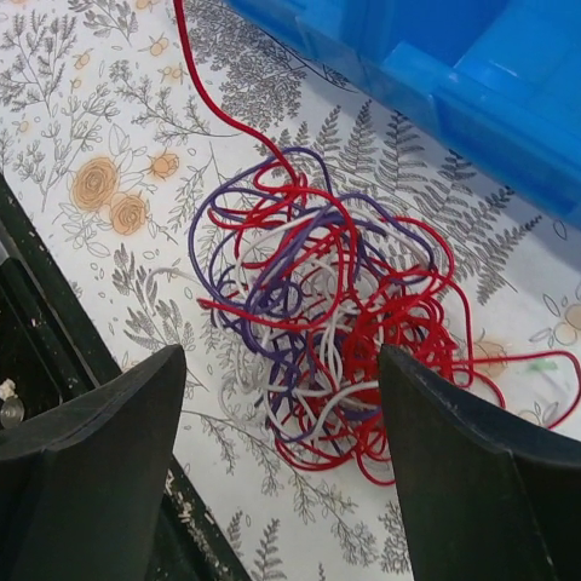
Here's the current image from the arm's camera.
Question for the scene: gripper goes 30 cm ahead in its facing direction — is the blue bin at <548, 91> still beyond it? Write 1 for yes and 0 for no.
0
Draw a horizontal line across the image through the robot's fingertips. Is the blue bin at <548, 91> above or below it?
above
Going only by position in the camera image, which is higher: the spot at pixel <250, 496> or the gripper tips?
the gripper tips
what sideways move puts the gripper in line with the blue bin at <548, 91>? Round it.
13 cm right
